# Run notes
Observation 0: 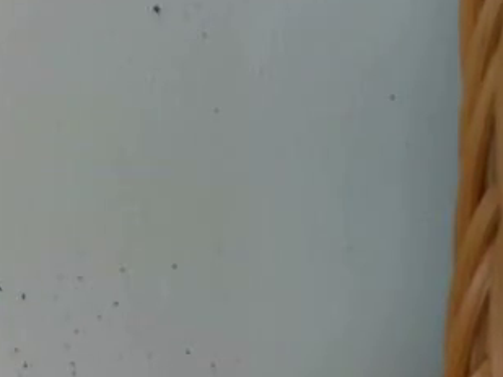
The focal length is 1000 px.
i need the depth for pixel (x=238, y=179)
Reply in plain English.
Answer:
Close to 22.0 centimetres.
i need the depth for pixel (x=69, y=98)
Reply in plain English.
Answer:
19.9 centimetres.
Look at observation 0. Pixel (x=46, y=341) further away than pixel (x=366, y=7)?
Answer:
no
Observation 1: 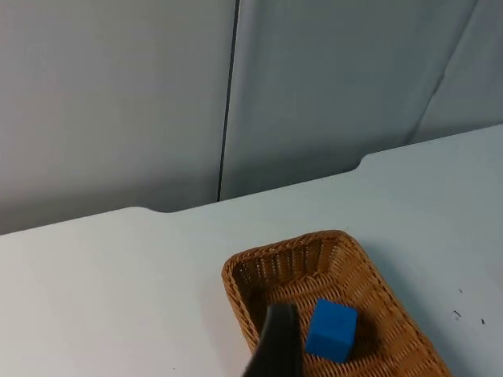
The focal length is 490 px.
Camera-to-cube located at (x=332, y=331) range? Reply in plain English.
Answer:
Around 56.9 centimetres.
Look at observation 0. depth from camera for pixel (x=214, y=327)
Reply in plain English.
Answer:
The depth is 21.7 centimetres.
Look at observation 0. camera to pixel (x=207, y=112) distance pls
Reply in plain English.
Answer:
That's 21.5 centimetres.
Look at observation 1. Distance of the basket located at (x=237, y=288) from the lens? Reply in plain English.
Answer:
Approximately 59.3 centimetres.
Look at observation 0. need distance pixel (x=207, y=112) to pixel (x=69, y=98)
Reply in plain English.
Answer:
Roughly 3.1 centimetres in a straight line.
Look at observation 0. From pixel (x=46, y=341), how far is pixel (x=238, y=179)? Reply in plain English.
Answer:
approx 5.5 centimetres
